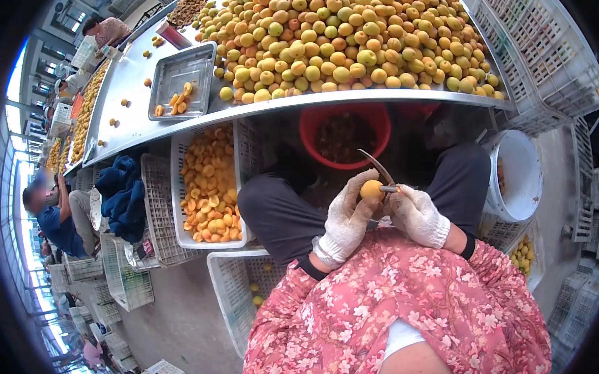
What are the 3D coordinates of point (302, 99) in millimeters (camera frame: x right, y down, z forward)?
(6, -200, 441)

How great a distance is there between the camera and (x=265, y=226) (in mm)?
466

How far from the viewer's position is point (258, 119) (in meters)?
0.922

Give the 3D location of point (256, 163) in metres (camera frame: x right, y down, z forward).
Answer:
(-0.175, -0.095, 0.834)

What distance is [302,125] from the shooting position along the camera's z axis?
2.159ft

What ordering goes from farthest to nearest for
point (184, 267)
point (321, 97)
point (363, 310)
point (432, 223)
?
1. point (184, 267)
2. point (321, 97)
3. point (432, 223)
4. point (363, 310)

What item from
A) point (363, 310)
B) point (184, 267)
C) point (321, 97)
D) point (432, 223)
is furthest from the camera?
point (184, 267)

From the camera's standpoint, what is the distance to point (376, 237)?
33.7cm

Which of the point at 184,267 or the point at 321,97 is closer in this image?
the point at 321,97

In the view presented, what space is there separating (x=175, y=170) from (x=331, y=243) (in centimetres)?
75.7

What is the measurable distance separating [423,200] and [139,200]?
3.076ft

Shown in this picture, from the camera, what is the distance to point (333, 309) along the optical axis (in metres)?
0.231

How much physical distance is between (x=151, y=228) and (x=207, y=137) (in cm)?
46.3

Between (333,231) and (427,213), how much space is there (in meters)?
0.143

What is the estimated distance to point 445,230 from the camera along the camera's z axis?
0.811ft

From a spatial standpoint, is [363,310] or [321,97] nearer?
[363,310]

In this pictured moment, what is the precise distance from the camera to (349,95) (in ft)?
1.327

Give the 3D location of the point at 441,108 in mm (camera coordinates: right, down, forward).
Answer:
(599, -337, 679)

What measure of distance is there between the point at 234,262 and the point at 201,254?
0.731 ft

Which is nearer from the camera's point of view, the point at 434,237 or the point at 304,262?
the point at 434,237

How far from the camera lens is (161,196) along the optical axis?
792 millimetres

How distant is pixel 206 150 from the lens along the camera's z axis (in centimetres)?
78.8

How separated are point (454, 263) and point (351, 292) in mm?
153
